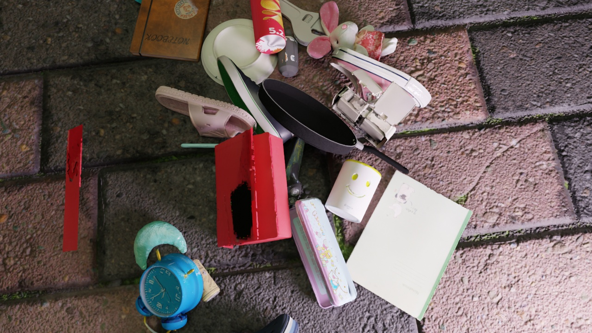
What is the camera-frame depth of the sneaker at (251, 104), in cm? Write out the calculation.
Opposite edges: (220, 56), (283, 143)
True size across the view ≈ 23.3 cm
Size in the image = √((283 - 220)² + (143 - 56)²) = 107 px
Focal length ≈ 420 px
Depth = focal length × true size / size in the image = 420 × 23.3 / 107 = 91.5 cm
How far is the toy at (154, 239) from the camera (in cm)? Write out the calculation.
Opposite edges: (134, 255), (183, 235)
True size across the view ≈ 10.8 cm
Size in the image = √((183 - 134)² + (255 - 235)²) = 53 px
Depth = focal length × true size / size in the image = 420 × 10.8 / 53 = 85.6 cm
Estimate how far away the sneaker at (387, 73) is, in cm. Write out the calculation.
Opposite edges: (332, 52), (430, 99)
True size across the view ≈ 23.4 cm
Size in the image = √((430 - 332)² + (99 - 52)²) = 109 px
Depth = focal length × true size / size in the image = 420 × 23.4 / 109 = 90.2 cm
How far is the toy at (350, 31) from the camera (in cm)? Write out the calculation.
Opposite edges: (308, 44), (397, 44)
True size across the view ≈ 20.1 cm
Size in the image = 397 - 308 = 89 px
Depth = focal length × true size / size in the image = 420 × 20.1 / 89 = 94.9 cm
